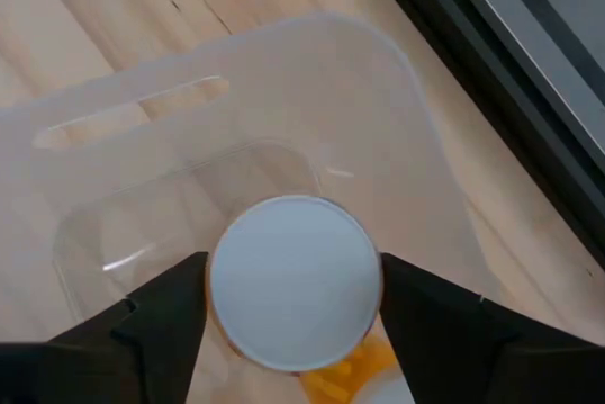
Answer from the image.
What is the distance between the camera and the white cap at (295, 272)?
I'd estimate 9.2 centimetres.
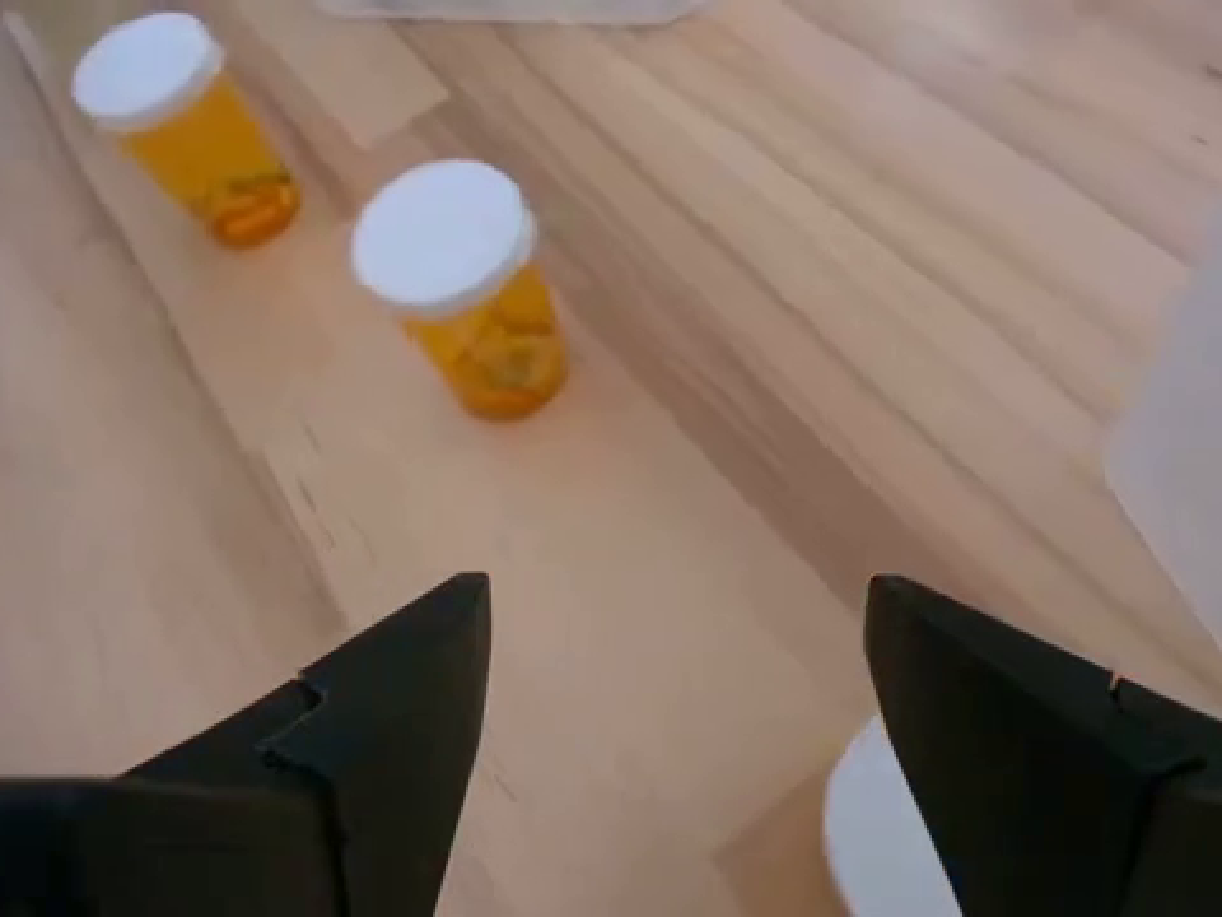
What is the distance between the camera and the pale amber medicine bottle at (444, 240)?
I'd estimate 20.1 centimetres.
